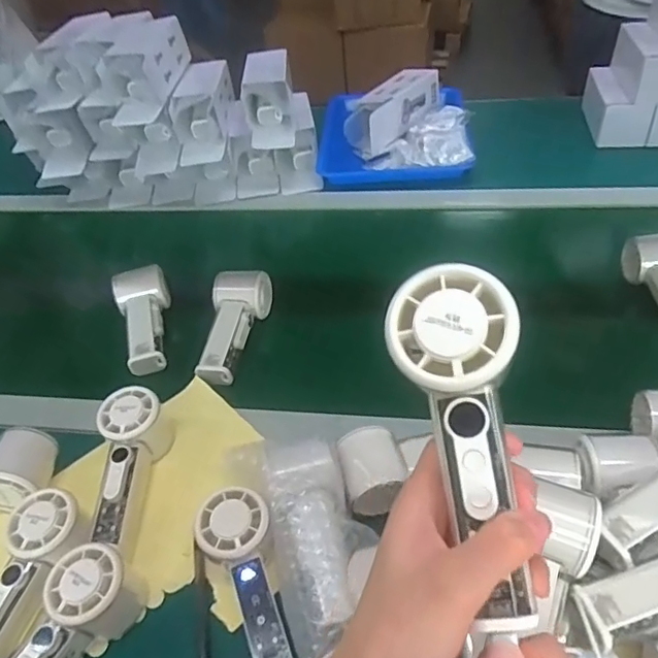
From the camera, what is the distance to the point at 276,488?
0.455 m

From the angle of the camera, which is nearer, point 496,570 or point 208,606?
point 496,570

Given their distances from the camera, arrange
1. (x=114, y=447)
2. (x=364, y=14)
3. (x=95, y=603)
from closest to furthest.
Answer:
(x=95, y=603) < (x=114, y=447) < (x=364, y=14)

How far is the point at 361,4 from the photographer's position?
2.419 metres

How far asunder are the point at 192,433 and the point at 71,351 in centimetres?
119.8

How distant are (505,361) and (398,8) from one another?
2.575 meters

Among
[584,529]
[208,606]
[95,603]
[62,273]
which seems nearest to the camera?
[584,529]

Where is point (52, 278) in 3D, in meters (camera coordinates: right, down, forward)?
(-0.696, -0.126, 1.449)

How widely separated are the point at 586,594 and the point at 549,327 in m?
0.890

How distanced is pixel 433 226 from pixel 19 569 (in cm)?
93.8

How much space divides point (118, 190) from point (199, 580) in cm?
72.8

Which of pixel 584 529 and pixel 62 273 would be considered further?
pixel 62 273

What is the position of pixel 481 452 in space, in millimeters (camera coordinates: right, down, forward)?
(65, 53, 246)

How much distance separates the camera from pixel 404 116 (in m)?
1.012

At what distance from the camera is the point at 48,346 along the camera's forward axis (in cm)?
154.6

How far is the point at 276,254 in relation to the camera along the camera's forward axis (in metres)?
1.098

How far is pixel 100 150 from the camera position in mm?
974

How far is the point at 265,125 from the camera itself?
0.946m

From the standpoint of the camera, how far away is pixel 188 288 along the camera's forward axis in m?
1.133

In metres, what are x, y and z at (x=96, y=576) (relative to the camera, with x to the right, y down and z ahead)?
(-0.171, 0.182, 0.424)

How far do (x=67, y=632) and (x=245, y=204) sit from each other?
0.675 meters

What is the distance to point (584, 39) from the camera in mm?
1204

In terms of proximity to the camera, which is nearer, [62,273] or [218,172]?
[218,172]
